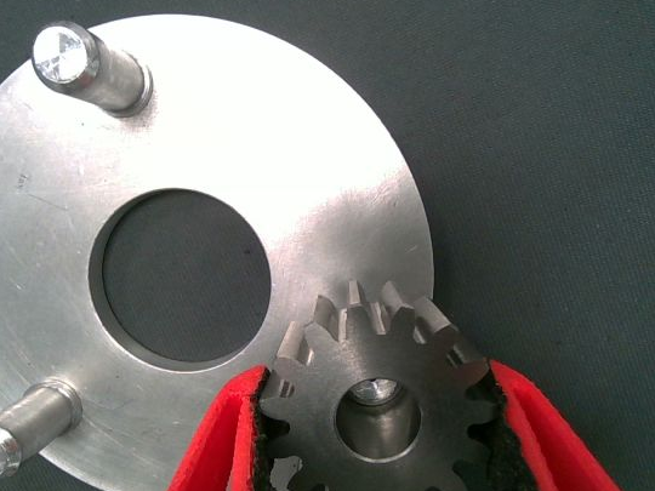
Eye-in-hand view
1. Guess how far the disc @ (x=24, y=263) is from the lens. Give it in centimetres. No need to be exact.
13 cm.
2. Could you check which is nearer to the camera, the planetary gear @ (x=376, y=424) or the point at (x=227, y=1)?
The planetary gear @ (x=376, y=424).
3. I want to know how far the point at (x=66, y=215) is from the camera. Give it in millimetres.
126 mm.
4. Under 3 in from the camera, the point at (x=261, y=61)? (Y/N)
N.
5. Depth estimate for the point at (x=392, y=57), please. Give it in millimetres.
125 mm.
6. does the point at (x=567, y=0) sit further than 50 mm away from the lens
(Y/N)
Y.
